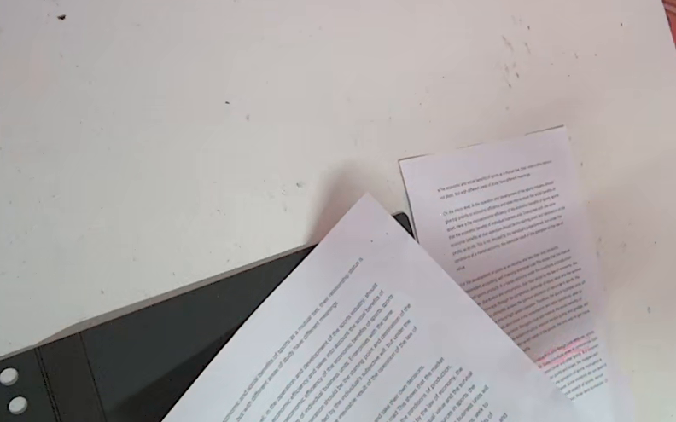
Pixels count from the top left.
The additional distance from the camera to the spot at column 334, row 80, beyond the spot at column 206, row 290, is seven centimetres.
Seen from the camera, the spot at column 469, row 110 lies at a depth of fifty centimetres.
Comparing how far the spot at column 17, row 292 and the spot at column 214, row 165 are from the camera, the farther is the spot at column 214, row 165.
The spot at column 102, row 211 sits thirty-six centimetres from the camera.
